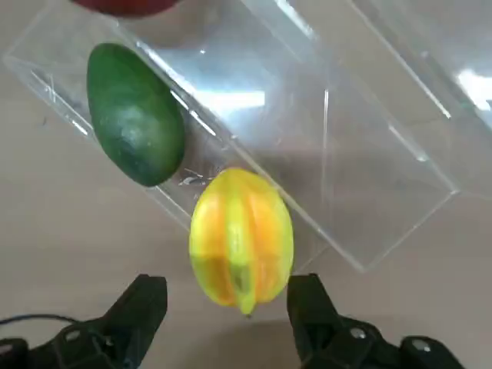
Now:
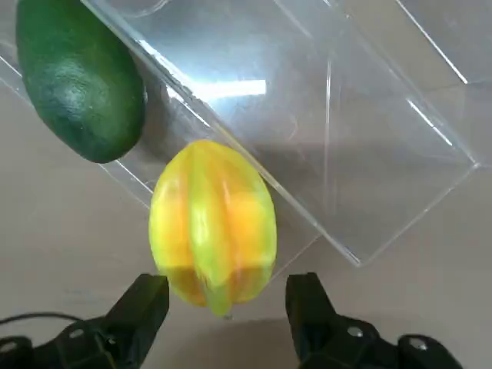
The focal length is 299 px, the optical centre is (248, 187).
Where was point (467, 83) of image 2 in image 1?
[449, 117]
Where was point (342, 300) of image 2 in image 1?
[344, 302]
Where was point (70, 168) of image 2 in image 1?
[110, 187]
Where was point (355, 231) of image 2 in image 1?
[356, 242]
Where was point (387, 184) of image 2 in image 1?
[383, 201]
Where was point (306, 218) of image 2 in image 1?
[313, 230]
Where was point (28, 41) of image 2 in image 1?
[101, 92]
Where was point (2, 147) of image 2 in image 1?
[52, 169]
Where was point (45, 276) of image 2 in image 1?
[83, 281]
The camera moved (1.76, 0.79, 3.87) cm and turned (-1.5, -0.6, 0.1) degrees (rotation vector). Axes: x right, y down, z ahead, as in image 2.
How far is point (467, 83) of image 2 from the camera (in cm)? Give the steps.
Same point in image 1: (449, 117)
Lens distortion: small
Corrected for the turn = (449, 117) rotated by (1.5, 0.6, -0.1) degrees = (455, 108)
Disparity in y = 108 - 83 = 25 px
Pixels from centre = 108 - 187 = -79 px
Depth = (focal length × move down - pixels from centre × move ahead) / disparity = (299 × 0.79 - (-79) × 3.87) / 25 = (236.21 - (-305.73)) / 25 = 541.94 / 25 = 21.7 cm
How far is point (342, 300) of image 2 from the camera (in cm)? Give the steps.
Same point in image 1: (344, 302)
Lens distortion: small
Corrected for the turn = (344, 302) rotated by (1.5, 0.6, -0.1) degrees = (347, 293)
Disparity in y = 293 - 300 = -7 px, too small to triangulate
Estimated depth ≈ 26.1 cm
